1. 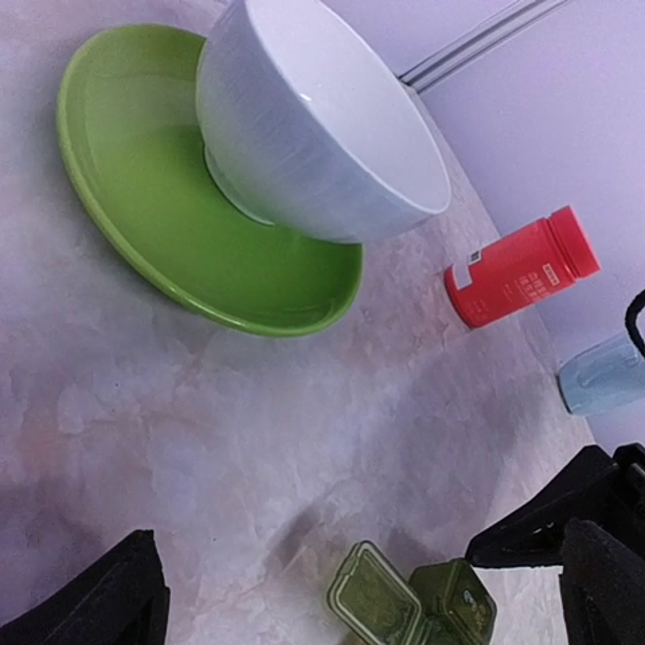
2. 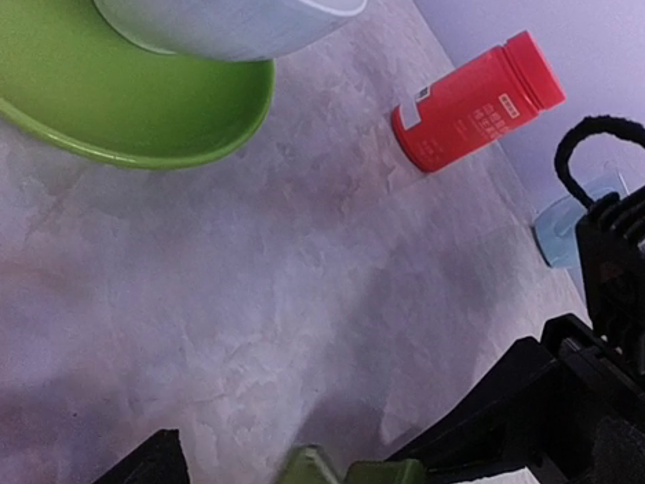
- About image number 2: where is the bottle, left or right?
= right
